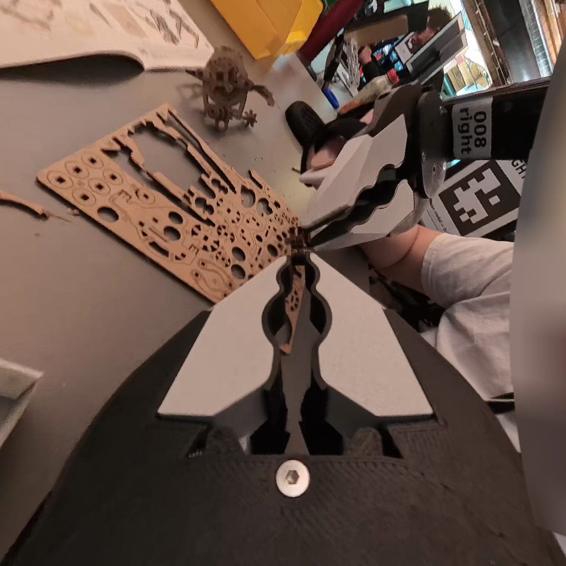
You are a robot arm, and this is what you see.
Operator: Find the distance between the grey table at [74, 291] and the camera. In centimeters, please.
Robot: 13.8 centimeters.
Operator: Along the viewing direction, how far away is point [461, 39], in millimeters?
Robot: 1482 millimeters.
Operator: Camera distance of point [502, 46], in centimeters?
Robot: 444.1 centimeters.
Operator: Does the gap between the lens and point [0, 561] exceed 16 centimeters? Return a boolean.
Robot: False
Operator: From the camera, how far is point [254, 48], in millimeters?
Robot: 426 millimeters.
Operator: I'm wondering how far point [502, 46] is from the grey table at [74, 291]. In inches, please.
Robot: 273.8 inches.
